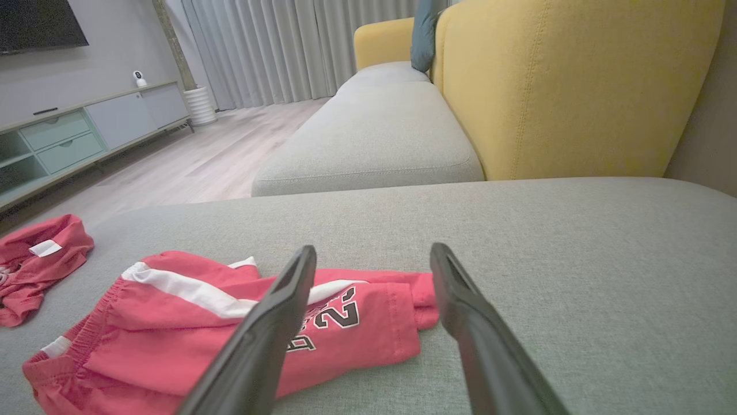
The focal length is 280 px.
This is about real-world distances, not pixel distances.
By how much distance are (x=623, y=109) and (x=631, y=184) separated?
149 mm

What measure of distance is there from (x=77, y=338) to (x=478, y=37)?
0.896 meters

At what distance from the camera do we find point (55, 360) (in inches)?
7.76

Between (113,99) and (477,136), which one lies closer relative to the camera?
(477,136)

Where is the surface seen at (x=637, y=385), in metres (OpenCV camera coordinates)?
(0.177, 0.102, 0.176)

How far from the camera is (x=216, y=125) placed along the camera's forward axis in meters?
3.076

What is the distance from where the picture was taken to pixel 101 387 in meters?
0.214

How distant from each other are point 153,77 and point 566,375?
3921mm

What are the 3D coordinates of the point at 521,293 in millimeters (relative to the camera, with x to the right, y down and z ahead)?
(133, 55, 244)

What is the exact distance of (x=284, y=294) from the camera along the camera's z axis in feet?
0.271

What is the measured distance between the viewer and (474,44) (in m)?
0.732

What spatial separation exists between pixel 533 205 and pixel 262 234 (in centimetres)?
35.3

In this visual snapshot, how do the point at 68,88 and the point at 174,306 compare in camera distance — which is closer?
the point at 174,306

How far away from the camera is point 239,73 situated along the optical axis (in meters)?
3.616

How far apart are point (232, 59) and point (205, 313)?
4296 mm

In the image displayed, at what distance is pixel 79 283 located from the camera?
0.349 m

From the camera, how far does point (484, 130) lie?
64.4cm

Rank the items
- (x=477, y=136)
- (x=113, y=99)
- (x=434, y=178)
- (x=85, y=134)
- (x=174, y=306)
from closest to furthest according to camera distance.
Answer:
(x=174, y=306) < (x=434, y=178) < (x=477, y=136) < (x=85, y=134) < (x=113, y=99)

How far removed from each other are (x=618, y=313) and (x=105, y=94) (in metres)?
3.516

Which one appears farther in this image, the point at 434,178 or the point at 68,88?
the point at 68,88

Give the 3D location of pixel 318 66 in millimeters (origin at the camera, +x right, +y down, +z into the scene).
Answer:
(-629, -2046, 3510)

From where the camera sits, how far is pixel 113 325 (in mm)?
243

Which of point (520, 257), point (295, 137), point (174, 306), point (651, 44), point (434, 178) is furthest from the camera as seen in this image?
point (295, 137)
